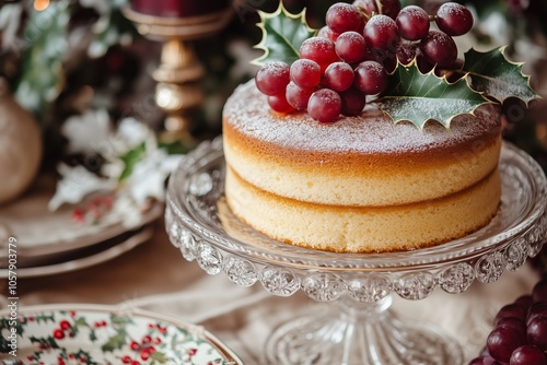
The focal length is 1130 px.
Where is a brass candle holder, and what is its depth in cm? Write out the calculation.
Pixel: (178, 63)
Endpoints: (177, 139), (178, 18)
Size in pixels = sqrt((178 - 177)^2 + (139 - 18)^2) = 121 px
Real size: about 11.2 cm
Distance from the camera = focal length * real size / size in pixels = 1130 * 11.2 / 121 = 104.6 cm
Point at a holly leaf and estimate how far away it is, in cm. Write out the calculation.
Pixel: (427, 97)
Endpoints: (383, 93), (488, 102)
Size in pixels = sqrt((488 - 383)^2 + (102 - 93)^2) = 105 px
Real size: about 6.7 cm
Distance from the camera = focal length * real size / size in pixels = 1130 * 6.7 / 105 = 72.1 cm
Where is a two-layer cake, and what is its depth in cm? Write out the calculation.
Pixel: (359, 177)
Endpoints: (228, 166), (499, 186)
Size in pixels = sqrt((499 - 228)^2 + (186 - 166)^2) = 272 px
Real size: about 17.6 cm
Distance from the camera = focal length * real size / size in pixels = 1130 * 17.6 / 272 = 73.1 cm
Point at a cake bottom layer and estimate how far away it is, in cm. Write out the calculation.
Pixel: (365, 218)
Endpoints: (232, 211), (490, 218)
Size in pixels = sqrt((490 - 232)^2 + (218 - 211)^2) = 258 px
Real size: about 16.8 cm
Distance from the camera = focal length * real size / size in pixels = 1130 * 16.8 / 258 = 73.6 cm
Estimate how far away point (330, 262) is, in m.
0.701
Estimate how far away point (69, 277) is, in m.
0.926
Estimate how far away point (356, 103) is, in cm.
73.2
